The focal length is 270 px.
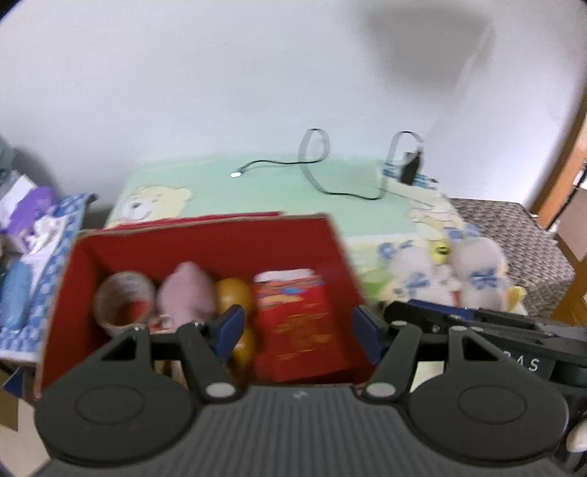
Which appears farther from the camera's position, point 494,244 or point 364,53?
point 364,53

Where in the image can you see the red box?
(205, 235)

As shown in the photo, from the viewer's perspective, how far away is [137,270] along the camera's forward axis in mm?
291

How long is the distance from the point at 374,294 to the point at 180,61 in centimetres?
56.0

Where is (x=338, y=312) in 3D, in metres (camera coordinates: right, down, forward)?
(0.037, 0.070, 0.296)

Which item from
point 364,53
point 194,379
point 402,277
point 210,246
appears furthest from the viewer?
point 364,53

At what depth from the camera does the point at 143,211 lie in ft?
1.501

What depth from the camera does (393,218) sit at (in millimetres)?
542

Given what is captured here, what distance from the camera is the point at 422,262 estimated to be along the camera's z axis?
35.9 cm

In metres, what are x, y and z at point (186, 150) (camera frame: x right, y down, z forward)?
(-0.278, -0.227, 0.578)

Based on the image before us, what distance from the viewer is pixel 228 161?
60.8 cm

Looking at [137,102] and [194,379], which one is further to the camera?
[137,102]

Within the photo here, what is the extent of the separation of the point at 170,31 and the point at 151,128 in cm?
22.7

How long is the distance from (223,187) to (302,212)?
0.173 meters

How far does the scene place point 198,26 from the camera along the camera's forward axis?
1.253ft

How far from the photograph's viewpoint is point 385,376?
66 mm

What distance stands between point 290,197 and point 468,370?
50.3cm

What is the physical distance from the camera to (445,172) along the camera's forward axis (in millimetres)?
809

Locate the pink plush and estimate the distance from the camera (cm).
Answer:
(188, 291), 25.3 cm
